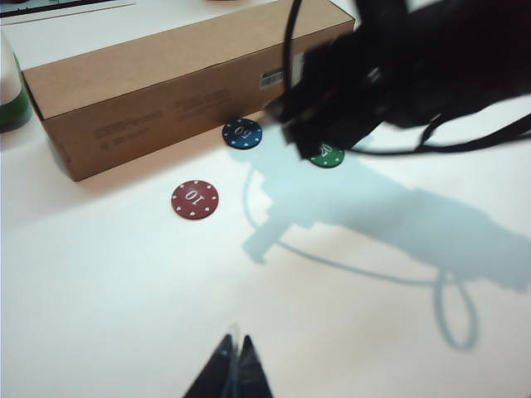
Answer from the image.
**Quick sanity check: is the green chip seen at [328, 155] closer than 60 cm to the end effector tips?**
Yep

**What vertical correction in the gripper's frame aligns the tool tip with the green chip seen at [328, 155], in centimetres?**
Down: 5.4 cm

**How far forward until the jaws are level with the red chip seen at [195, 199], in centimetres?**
20.7 cm

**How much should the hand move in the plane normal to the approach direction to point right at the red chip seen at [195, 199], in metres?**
Left: 0.057 m / down: 0.071 m

